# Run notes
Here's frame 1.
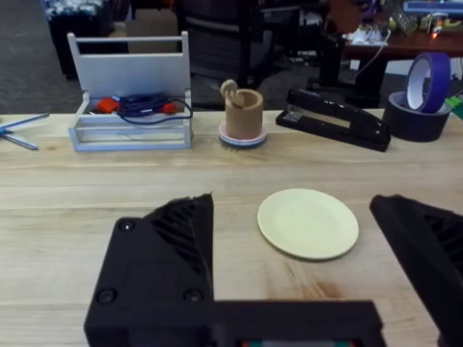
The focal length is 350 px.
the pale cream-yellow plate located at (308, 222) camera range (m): 0.422
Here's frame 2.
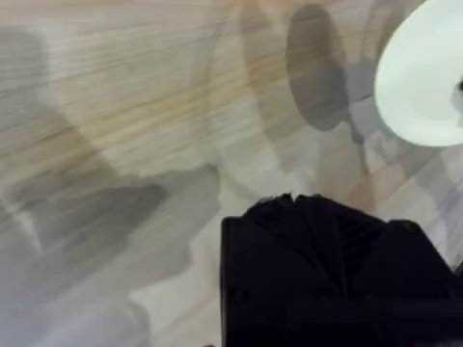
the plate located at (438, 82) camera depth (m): 0.263
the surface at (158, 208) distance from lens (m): 0.241
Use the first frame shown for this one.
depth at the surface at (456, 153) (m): 0.557
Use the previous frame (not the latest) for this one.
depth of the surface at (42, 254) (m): 0.373
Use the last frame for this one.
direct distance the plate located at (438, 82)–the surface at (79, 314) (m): 0.293
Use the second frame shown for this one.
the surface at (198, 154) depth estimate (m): 0.257
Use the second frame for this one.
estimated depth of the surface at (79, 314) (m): 0.213
